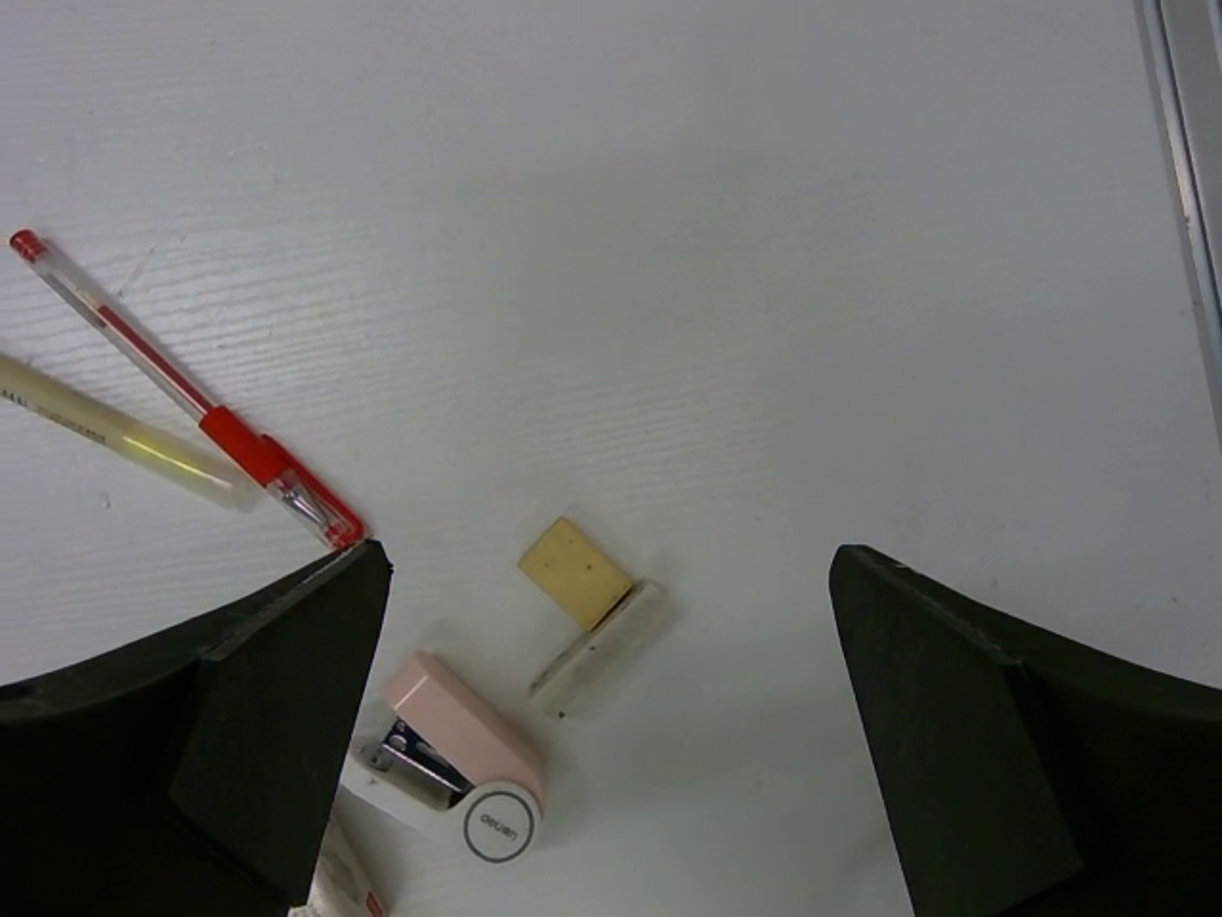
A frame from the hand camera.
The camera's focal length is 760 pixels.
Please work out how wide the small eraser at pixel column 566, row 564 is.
22 mm
